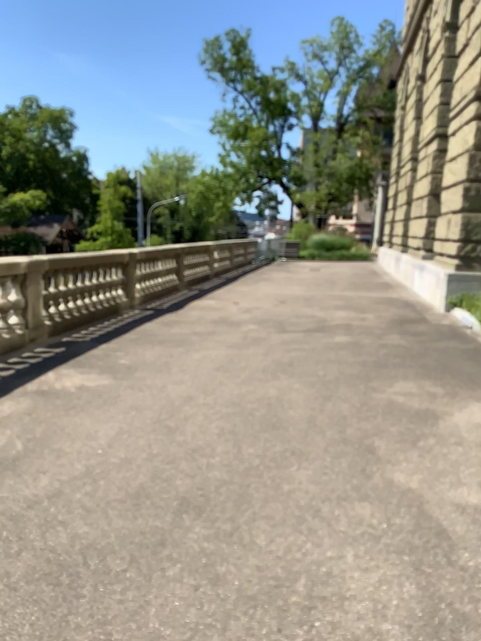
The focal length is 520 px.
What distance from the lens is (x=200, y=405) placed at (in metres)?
4.34

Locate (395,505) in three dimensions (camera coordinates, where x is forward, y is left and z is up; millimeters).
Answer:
(2783, -833, -1025)

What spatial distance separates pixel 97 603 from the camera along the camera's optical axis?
2.07 m

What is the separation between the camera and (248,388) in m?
4.80

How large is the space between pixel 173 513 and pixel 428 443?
6.02 ft

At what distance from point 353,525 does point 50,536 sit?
57.9 inches

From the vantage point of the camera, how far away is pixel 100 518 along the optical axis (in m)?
2.63

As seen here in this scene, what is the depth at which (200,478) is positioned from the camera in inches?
120

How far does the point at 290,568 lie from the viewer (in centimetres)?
228

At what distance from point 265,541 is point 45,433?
195 centimetres

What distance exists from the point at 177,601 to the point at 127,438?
1646 mm

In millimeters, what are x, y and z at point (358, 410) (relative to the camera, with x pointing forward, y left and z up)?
(4129, -939, -769)

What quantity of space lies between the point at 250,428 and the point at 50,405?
1.77 m

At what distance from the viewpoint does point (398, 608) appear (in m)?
2.04

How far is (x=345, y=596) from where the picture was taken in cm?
212

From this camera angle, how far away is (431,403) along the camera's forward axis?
4.24 metres

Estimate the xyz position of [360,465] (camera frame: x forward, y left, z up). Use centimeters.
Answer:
(322, -75, -94)
